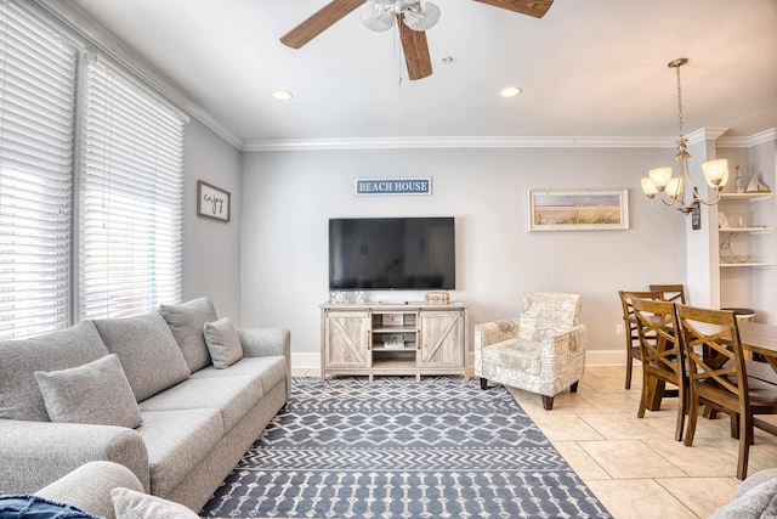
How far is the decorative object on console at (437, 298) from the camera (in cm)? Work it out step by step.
Endpoints: (424, 297), (450, 297)
Real size ≈ 28.9 cm
Apparent size = 450 - 424 = 26 px
Focal length ≈ 350 px
Depth = focal length * real size / apparent size = 350 * 28.9 / 26 = 389.0 cm
